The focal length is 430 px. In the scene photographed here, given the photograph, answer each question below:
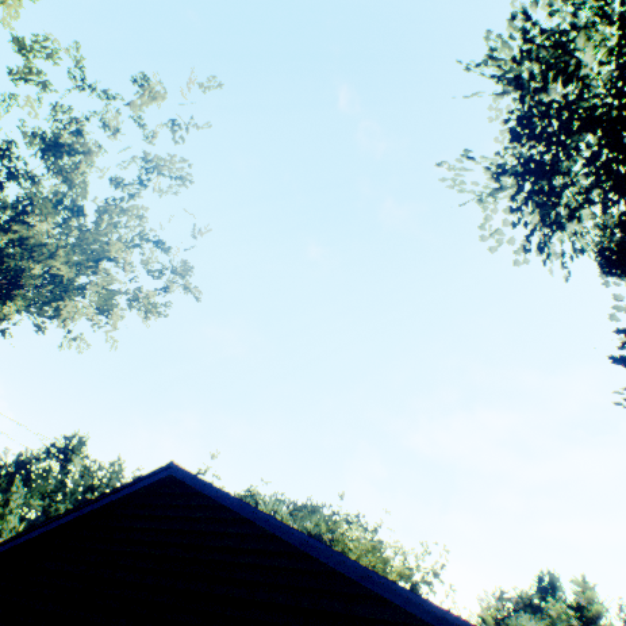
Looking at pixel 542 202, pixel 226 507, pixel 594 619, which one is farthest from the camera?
pixel 594 619

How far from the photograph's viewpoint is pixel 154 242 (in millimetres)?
18127

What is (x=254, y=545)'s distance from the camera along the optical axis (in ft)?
24.6

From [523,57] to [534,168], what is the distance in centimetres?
497

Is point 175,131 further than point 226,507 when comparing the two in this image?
Yes

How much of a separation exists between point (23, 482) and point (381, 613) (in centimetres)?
8580

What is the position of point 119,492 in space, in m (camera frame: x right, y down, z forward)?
(-4.12, 3.77, 9.12)

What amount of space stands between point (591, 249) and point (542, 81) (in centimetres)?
556

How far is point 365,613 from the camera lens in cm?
614

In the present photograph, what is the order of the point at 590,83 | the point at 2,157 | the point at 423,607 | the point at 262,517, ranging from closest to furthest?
the point at 423,607, the point at 262,517, the point at 2,157, the point at 590,83

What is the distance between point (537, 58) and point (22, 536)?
18.6 meters

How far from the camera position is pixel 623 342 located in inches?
485

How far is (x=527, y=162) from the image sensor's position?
14.5m

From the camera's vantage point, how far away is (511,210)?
1339 cm

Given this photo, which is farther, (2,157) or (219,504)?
(2,157)

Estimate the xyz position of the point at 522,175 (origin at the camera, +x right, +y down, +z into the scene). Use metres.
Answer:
(6.57, -4.42, 13.95)

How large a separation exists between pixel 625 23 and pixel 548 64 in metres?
2.79

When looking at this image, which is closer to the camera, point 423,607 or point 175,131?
point 423,607

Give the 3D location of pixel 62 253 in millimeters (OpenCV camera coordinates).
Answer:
(-7381, -1770, 12156)

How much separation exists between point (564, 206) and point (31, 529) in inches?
648

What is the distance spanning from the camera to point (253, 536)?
300 inches

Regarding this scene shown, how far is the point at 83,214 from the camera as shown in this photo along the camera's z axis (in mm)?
13606

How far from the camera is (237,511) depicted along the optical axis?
7.45m
